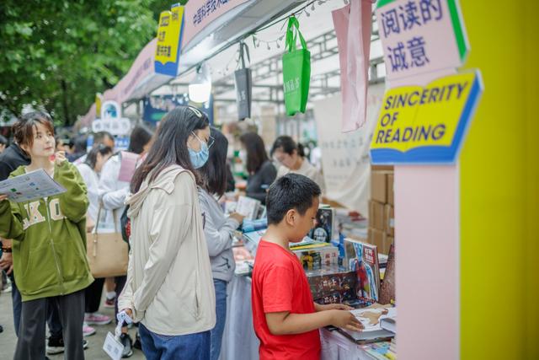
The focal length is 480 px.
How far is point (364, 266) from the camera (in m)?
2.643
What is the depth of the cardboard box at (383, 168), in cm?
595.1
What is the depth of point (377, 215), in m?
5.980
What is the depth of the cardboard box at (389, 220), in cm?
567.6
